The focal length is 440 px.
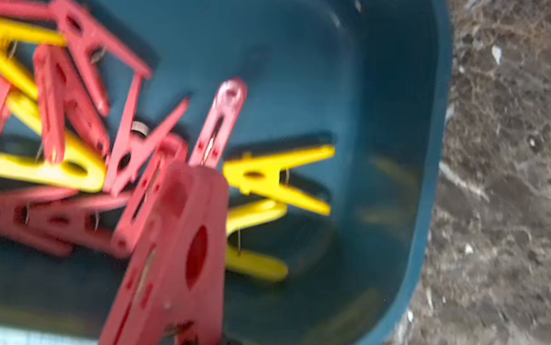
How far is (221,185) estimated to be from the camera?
0.090 metres

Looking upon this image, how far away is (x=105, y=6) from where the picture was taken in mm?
198

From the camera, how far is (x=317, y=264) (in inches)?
9.11

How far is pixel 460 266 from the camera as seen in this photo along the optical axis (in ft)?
0.847

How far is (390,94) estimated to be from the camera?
8.12 inches

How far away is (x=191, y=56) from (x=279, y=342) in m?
0.125

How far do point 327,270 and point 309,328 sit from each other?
3.7cm

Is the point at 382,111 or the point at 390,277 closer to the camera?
the point at 390,277

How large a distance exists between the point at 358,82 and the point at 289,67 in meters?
0.035

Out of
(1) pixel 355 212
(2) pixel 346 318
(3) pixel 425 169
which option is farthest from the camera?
(1) pixel 355 212

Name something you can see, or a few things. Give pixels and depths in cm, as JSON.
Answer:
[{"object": "red clothespin", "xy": [173, 266], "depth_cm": 8.4}]

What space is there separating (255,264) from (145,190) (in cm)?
6.3

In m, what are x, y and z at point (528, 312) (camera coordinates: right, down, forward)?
(0.130, 0.065, 0.269)

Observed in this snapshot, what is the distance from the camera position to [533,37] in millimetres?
248

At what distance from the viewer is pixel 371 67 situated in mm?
220

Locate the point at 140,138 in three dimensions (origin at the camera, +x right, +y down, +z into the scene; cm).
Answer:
(-6.6, -1.5, 20.2)

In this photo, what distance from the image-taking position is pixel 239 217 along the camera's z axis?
213 millimetres

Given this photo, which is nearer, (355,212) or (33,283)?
(33,283)
